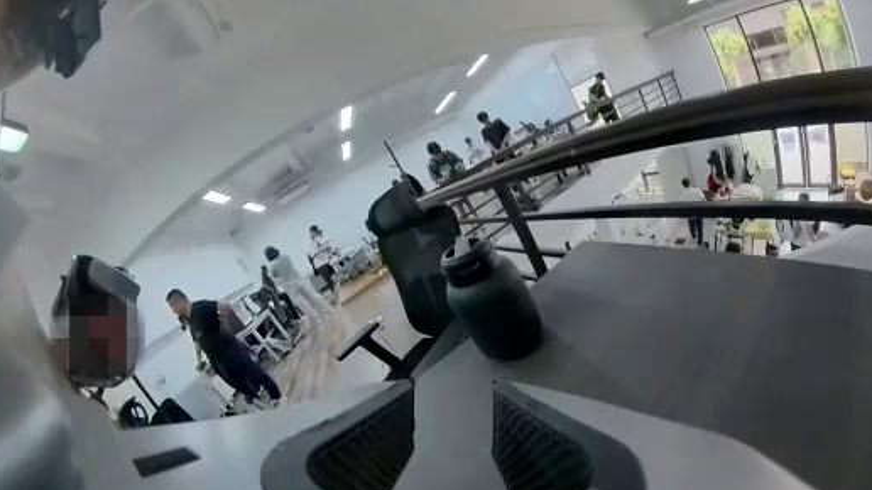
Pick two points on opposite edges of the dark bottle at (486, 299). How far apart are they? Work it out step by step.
Actual span: about 12.0 cm
Opposite edges: (457, 317), (522, 278)
Apparent span = sqrt((522 - 457)^2 + (317 - 278)^2) = 76 px
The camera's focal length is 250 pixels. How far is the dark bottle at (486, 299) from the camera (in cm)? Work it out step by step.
Depth = focal length * actual span / apparent span = 250 * 12.0 / 76 = 39.5 cm
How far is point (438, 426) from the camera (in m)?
0.362
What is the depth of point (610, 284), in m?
0.426
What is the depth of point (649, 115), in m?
0.365
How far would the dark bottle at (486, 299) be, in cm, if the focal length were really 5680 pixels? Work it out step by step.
Depth = focal length * actual span / apparent span = 5680 * 12.0 / 76 = 896.8 cm
